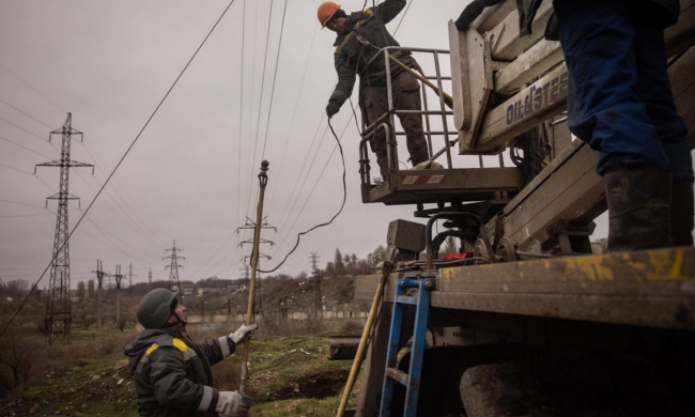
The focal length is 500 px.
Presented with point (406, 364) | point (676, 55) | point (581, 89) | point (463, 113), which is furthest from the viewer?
point (463, 113)

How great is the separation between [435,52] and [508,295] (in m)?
3.98

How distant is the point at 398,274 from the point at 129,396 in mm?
12398

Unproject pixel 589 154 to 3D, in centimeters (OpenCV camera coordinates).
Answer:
(143, -32, 295)

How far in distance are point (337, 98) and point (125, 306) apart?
2959 inches

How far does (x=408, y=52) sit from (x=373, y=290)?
330 centimetres

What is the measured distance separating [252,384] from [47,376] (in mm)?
10846

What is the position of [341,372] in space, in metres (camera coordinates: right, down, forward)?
(-0.14, 3.80, 11.51)

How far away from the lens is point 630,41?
185 centimetres

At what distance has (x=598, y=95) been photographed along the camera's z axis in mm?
1812

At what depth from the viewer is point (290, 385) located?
1125cm

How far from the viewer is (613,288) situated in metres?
1.26

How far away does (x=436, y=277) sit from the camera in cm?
258

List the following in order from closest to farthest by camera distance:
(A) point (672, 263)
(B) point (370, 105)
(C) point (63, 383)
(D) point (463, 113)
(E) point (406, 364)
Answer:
(A) point (672, 263) < (E) point (406, 364) < (D) point (463, 113) < (B) point (370, 105) < (C) point (63, 383)

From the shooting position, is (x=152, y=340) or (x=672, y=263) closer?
(x=672, y=263)

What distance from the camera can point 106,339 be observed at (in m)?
29.4

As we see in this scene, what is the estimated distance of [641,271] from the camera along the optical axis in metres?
1.17

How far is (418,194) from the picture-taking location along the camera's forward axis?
468 cm

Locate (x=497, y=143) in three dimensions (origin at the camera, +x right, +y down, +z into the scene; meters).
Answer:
(1.12, -0.48, 3.71)

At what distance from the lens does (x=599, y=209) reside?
117 inches

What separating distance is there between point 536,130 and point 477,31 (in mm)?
1399

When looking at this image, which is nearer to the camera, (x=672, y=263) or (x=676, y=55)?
(x=672, y=263)

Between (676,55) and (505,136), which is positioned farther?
(505,136)
